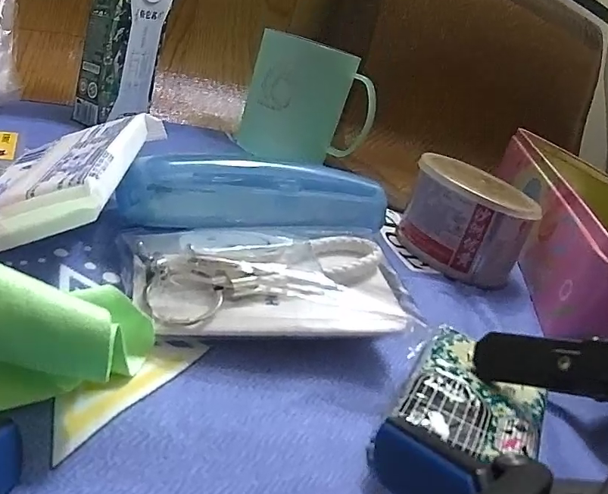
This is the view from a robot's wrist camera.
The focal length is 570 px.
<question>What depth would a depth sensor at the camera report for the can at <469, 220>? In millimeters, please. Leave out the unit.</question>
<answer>324</answer>
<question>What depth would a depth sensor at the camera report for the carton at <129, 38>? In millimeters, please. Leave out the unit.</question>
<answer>363</answer>
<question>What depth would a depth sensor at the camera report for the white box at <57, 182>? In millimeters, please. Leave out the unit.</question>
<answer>197</answer>
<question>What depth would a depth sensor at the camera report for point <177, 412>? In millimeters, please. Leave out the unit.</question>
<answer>170</answer>
